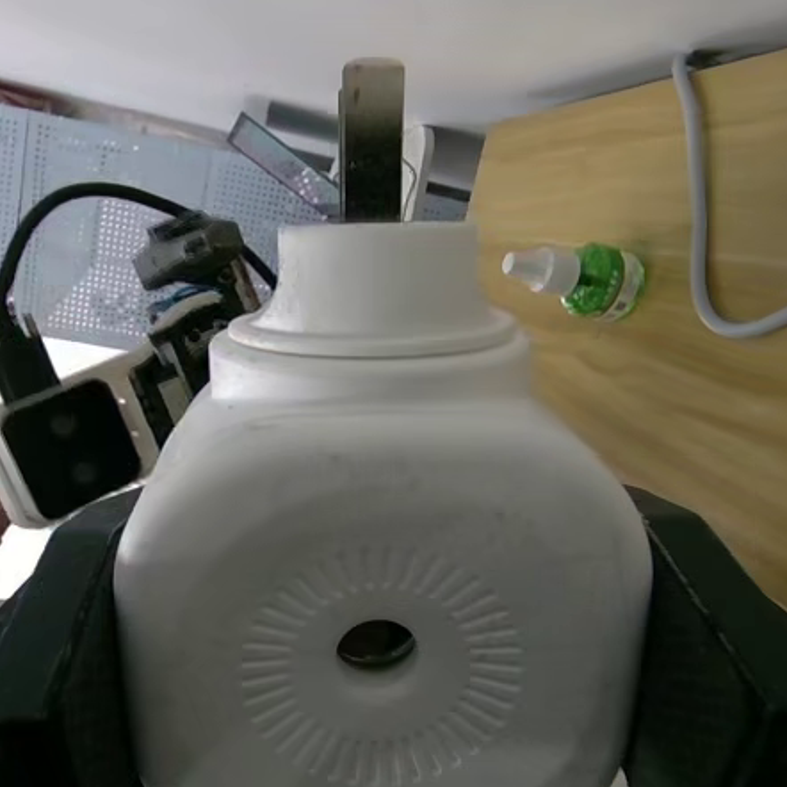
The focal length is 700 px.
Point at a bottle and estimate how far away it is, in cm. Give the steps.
Pixel: (597, 280)
Endpoints: (505, 261), (640, 290)
Size in pixels = √((640 − 505)² + (290 − 261)²) = 138 px
Real size ≈ 8.8 cm
Depth = focal length × real size ÷ size in pixels = 700 × 8.8 ÷ 138 = 44.6 cm
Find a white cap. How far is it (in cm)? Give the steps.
Pixel: (551, 267)
Endpoints: (538, 292), (543, 248)
Size in pixels = √((543 − 538)² + (292 − 248)²) = 44 px
Real size ≈ 2.8 cm
Depth = focal length × real size ÷ size in pixels = 700 × 2.8 ÷ 44 = 44.5 cm
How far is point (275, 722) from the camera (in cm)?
7.5
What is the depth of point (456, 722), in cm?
7.5
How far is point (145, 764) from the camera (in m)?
0.08
